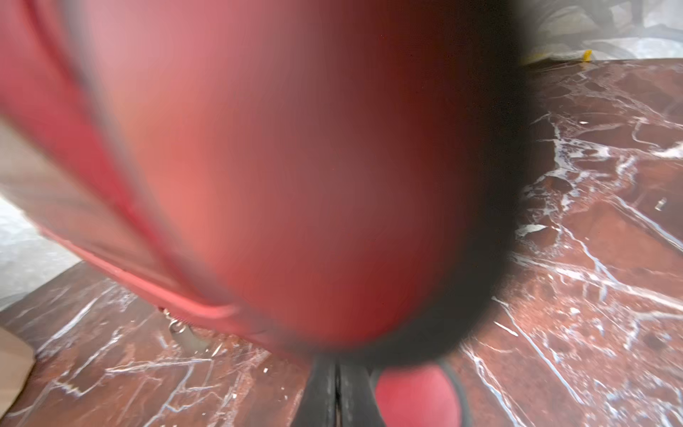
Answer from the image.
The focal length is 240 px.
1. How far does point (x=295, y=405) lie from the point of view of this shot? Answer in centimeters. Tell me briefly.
Approximately 19.0 centimeters.
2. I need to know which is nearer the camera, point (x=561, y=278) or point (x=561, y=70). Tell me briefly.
point (x=561, y=278)
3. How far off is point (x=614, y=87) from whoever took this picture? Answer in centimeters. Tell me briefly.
I'd estimate 34.9 centimeters.
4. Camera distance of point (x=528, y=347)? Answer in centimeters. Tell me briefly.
Around 17.2 centimeters.
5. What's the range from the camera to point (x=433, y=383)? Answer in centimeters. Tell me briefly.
17.0 centimeters or so.
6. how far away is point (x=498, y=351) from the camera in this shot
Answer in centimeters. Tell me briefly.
The camera is 17.6 centimeters from point (x=498, y=351).
